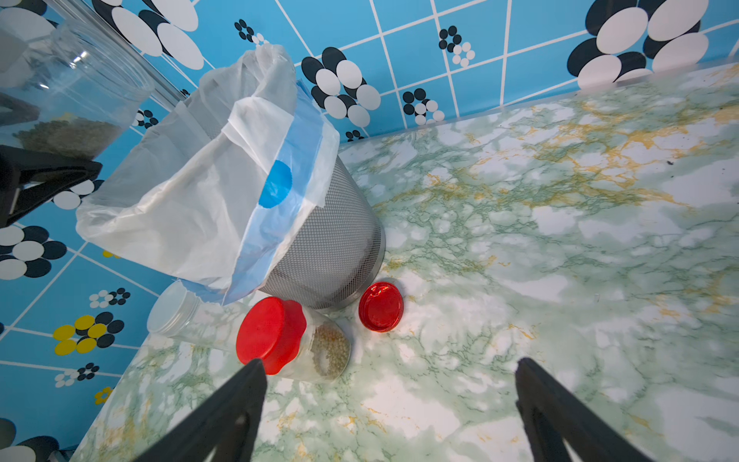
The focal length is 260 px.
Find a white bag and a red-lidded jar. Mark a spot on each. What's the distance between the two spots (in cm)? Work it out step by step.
White bag: pixel (186, 212), depth ~ 19.3 cm
Red-lidded jar: pixel (298, 342), depth ~ 26.9 cm
Gap across the image ~ 13.7 cm
Depth gap = 26.9 - 19.3 = 7.6 cm
Straight-line distance = sqrt(gap across the image**2 + depth gap**2) = sqrt(13.7**2 + 7.6**2) = 15.7 cm
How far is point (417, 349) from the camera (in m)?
0.316
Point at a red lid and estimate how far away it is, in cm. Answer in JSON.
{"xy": [273, 326], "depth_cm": 26.2}
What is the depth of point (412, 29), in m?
0.441
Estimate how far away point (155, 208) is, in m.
0.184
